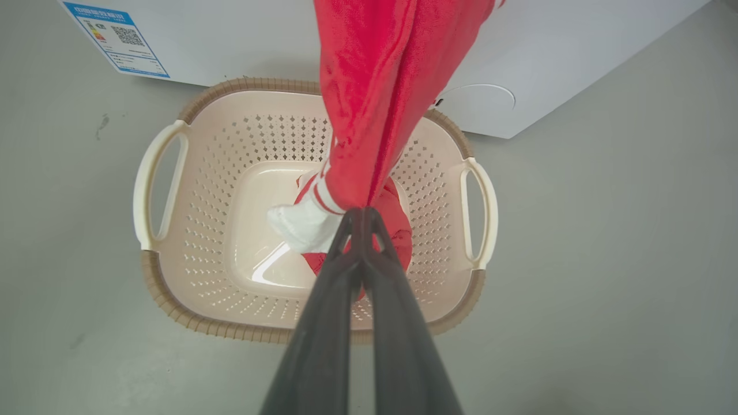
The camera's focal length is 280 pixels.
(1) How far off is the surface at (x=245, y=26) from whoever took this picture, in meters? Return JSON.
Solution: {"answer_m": 0.296}
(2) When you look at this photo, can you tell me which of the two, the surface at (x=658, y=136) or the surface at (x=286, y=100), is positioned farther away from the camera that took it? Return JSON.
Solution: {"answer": "surface at (x=658, y=136)"}
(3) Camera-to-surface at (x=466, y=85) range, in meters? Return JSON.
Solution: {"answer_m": 0.358}
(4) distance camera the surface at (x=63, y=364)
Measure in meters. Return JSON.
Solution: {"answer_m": 0.306}
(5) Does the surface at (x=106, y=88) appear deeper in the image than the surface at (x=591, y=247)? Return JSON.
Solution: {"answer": false}
